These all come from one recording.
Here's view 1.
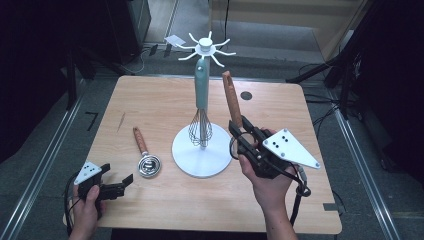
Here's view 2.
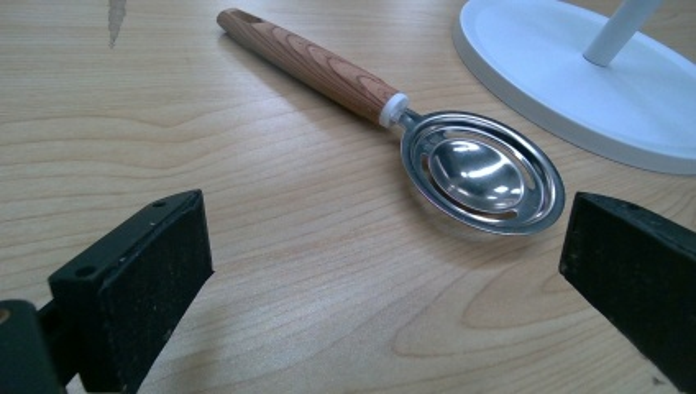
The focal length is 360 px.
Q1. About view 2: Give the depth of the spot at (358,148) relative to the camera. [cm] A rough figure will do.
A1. About 17 cm.

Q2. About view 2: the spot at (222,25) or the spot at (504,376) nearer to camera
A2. The spot at (504,376).

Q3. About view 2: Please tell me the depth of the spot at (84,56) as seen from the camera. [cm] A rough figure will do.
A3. About 17 cm.

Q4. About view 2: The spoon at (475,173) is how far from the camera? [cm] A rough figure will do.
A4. About 15 cm.

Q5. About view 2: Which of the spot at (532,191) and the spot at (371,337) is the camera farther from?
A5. The spot at (532,191).

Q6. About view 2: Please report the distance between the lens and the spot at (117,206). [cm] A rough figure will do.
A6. About 12 cm.

